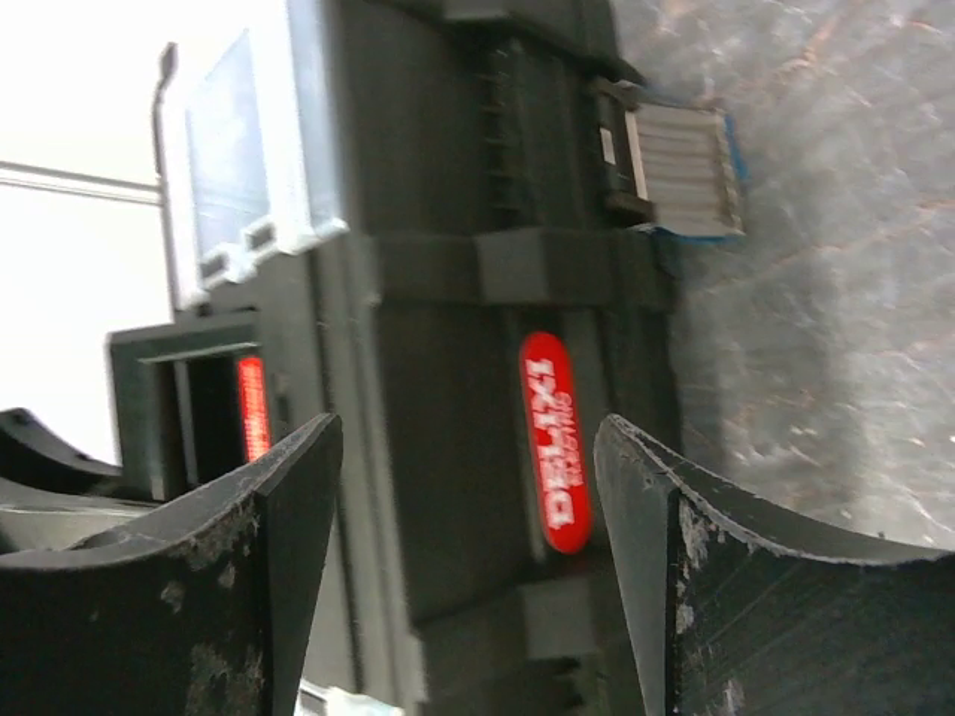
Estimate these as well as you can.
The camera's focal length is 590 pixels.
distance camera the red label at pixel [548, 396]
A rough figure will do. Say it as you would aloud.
Twenty-one centimetres

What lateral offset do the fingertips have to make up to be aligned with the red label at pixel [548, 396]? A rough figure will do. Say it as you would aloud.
Right by three centimetres

